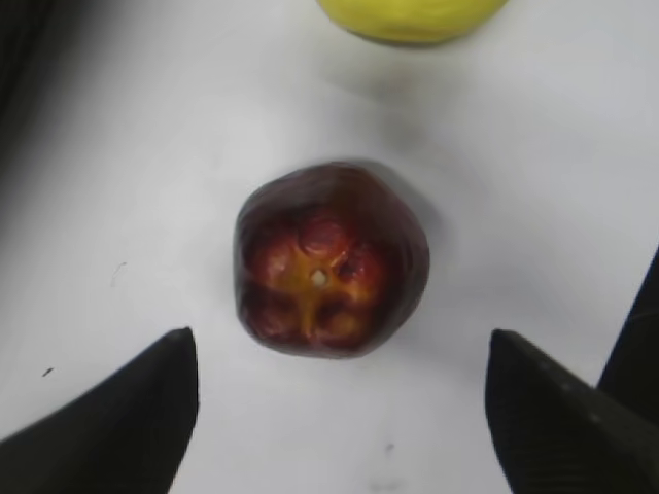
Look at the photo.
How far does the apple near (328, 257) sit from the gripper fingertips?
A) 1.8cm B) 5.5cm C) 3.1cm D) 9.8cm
C)
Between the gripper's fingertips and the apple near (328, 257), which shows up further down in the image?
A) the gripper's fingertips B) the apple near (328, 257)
A)
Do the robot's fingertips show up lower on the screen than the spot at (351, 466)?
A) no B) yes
A)
